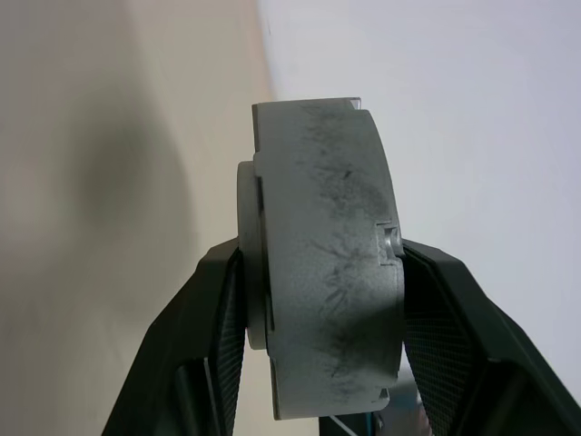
Can you tell how far the lid at column 247, row 263 is from the camera? No need to be exact.
83 millimeters
Not the pixel distance, the real one: how far is the lid at column 247, row 263 from point column 333, row 319? No need to be exact.
23 millimeters
How far into the scene is point column 333, row 319, counting from the camera? No need to be exact.
77 millimeters
At what distance from the camera does point column 230, row 395 appear? No need to be exact.
73 millimeters
How far away does point column 256, row 221 sit from the point where this was shot? No need to be exact.
82 millimeters
